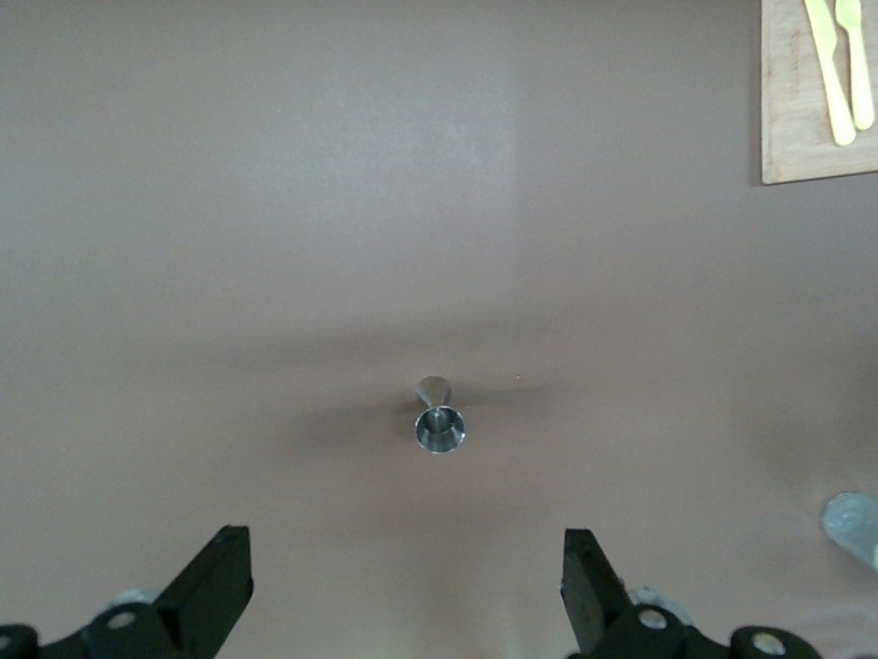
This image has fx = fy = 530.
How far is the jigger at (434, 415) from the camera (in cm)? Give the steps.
Real size ≈ 3.9 cm
Endpoints: (420, 415), (460, 415)
Size in pixels = 460 − 420 = 40 px
Distance from the camera = focal length × real size / size in pixels = 530 × 3.9 / 40 = 51.7 cm
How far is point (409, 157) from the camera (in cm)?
55.7
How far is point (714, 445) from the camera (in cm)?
66.0
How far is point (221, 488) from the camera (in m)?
0.61
